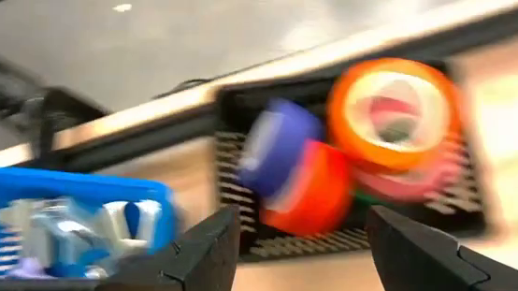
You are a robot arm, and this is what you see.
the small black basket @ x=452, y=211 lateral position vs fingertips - right by 0.094 m
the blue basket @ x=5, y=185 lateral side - left
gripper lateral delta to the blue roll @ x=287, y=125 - left by 0.004 m
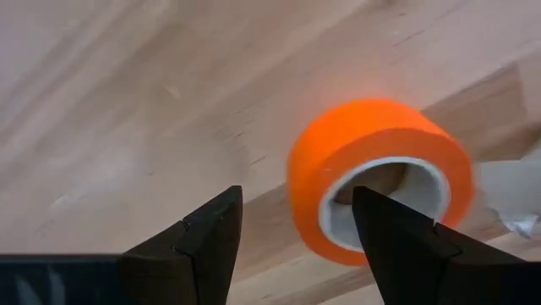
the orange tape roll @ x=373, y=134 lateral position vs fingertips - right by 0.019 m
